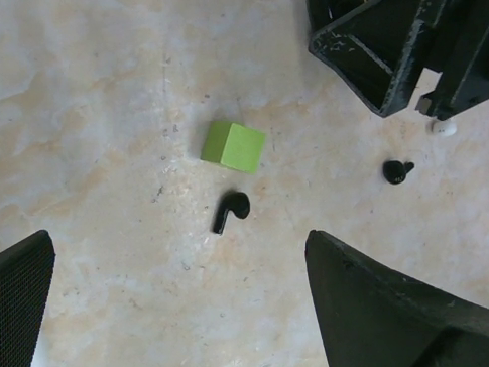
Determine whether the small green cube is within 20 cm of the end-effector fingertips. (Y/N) Y
